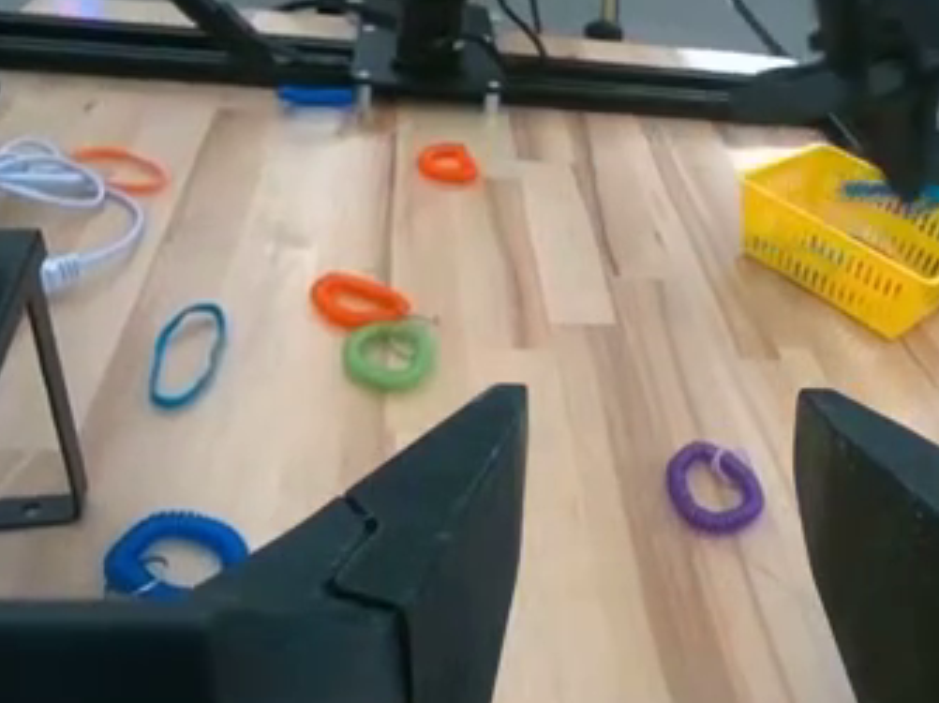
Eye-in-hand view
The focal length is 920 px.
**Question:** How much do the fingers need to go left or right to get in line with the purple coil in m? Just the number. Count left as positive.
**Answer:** -0.047

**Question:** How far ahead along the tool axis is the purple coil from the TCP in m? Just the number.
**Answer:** 0.261

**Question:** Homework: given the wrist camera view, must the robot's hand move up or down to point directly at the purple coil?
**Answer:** down

